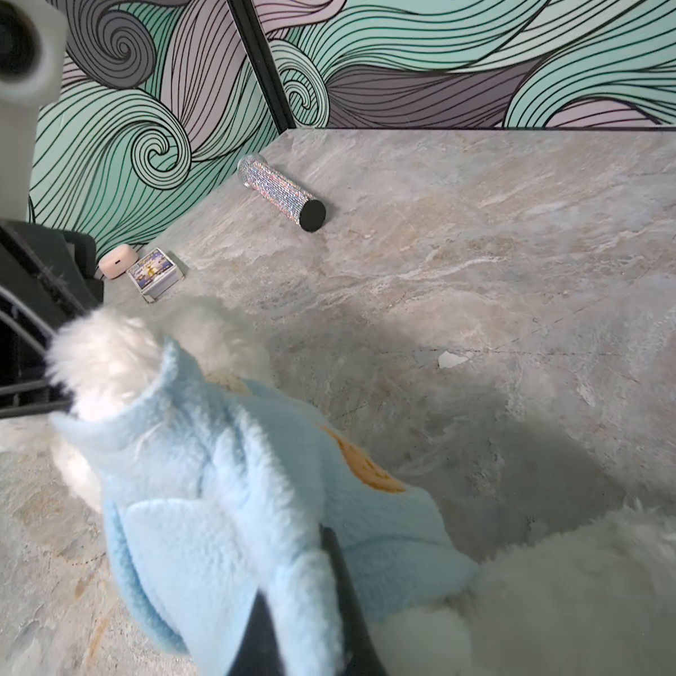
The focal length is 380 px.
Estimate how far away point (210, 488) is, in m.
0.08
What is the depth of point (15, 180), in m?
0.14
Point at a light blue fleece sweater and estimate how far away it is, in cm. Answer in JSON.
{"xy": [226, 472], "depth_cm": 8.0}
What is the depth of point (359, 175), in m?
0.52
